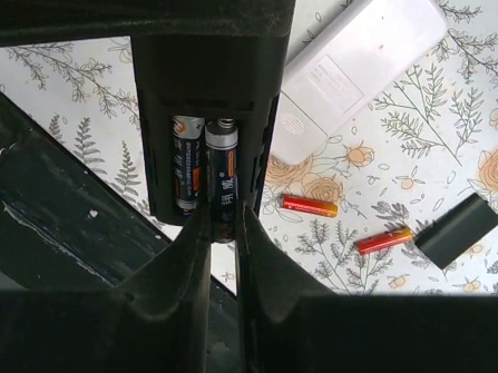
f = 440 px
longest side of the small black cover (metres): 0.062
more distant of the slim black remote at (207, 77) / the plain white remote at (362, 59): plain white remote
